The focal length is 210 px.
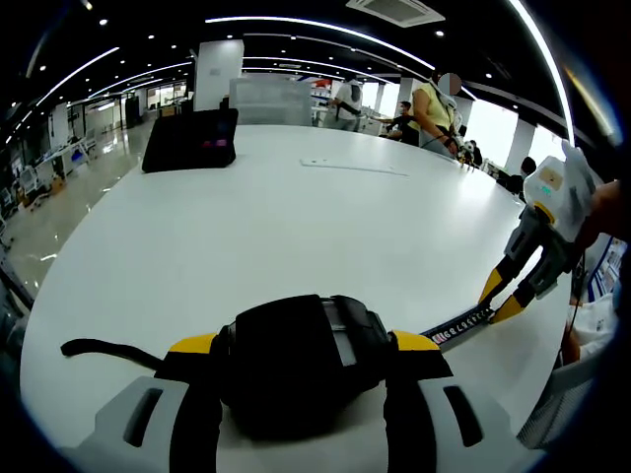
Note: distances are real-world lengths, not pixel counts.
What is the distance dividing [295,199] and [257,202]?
0.060 meters

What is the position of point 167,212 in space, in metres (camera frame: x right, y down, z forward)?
(-0.212, -0.042, 0.255)

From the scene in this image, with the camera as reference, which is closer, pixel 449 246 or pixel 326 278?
pixel 326 278

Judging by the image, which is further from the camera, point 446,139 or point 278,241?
point 446,139

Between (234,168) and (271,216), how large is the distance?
0.682 feet

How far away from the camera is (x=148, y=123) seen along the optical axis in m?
3.390

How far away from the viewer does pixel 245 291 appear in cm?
18.2

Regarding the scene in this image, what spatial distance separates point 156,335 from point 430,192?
1.952ft

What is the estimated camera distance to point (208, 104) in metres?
3.861

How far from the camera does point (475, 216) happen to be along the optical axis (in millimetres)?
416

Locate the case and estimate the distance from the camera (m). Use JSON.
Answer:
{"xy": [290, 385], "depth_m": 0.059}

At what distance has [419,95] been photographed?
103.5 cm

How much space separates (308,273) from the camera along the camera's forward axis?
213mm

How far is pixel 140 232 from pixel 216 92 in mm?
5415

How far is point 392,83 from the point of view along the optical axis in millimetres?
4821

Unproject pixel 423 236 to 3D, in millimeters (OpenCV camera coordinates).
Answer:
(180, -7, 296)

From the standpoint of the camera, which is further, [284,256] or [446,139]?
[446,139]

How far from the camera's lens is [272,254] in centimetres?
22.6
